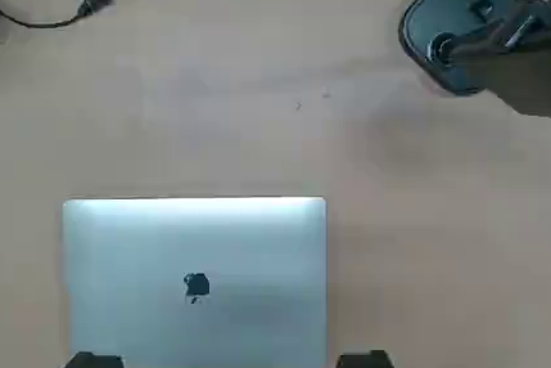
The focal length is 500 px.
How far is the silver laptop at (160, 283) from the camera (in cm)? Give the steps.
Real size ≈ 30.7 cm
Endpoints: (67, 283), (325, 283)
Apparent size = 325 − 67 = 258 px
Depth = focal length × real size / apparent size = 500 × 30.7 / 258 = 59.5 cm
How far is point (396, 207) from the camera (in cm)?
59.0
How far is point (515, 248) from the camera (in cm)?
59.8
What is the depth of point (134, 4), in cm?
55.4
